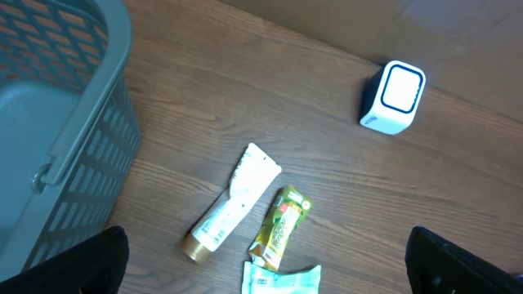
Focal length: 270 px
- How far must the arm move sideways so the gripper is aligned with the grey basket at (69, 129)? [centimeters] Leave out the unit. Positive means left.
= 13.9
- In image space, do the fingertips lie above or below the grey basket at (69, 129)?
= below
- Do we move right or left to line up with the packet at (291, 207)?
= right
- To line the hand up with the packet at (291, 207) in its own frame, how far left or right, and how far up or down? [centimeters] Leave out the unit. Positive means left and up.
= (-4.7, -21.1)
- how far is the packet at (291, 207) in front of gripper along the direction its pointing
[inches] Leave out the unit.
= 11.1
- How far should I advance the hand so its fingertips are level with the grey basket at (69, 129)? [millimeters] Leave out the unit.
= 105
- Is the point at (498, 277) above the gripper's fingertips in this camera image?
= no
